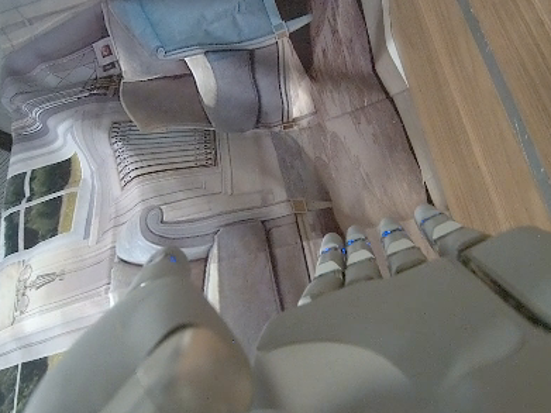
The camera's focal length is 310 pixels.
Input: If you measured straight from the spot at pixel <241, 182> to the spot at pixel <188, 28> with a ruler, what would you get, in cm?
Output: 33.8
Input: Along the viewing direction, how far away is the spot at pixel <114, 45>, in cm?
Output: 73.2
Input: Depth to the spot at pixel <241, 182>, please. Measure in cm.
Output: 54.1
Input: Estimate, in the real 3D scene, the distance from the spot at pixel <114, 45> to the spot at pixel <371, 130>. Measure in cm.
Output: 58.9
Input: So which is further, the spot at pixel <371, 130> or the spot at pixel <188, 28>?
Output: spot at pixel <188, 28>
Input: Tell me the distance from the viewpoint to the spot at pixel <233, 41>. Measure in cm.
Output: 65.3
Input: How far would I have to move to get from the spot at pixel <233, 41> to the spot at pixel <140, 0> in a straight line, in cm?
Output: 22.0
